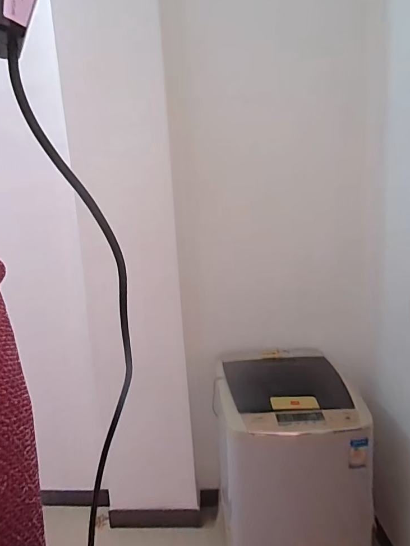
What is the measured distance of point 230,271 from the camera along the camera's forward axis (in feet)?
6.50

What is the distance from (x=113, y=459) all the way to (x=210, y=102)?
178.4cm

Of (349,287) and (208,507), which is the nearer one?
(349,287)

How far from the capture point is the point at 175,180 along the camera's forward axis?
1.79 metres

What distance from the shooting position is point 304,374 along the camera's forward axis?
1.58m

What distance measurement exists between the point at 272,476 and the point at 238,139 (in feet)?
4.71

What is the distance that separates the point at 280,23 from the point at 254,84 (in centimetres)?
24.9

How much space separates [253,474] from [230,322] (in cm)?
78.6

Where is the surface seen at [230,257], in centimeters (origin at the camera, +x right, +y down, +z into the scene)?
(13.2, -9.1, 195.9)

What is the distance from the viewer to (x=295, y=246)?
1.81m

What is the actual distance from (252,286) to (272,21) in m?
1.23

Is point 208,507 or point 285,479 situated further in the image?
point 208,507

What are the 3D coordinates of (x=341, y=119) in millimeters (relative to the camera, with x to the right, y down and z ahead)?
(550, -630, 1503)

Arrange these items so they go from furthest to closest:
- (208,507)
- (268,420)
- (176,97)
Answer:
(208,507), (176,97), (268,420)

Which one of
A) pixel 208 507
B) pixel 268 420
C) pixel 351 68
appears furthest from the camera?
pixel 208 507

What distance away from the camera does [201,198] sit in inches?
72.84

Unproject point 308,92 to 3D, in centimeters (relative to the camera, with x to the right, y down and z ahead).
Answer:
(43.3, -77.0, 154.7)

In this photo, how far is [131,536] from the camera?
68.71 inches

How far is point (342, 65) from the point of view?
1462 millimetres

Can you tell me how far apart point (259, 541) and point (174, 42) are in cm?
206.4

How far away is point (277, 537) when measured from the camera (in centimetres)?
146.1

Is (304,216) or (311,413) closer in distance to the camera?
(311,413)

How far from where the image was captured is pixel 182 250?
1.96 metres
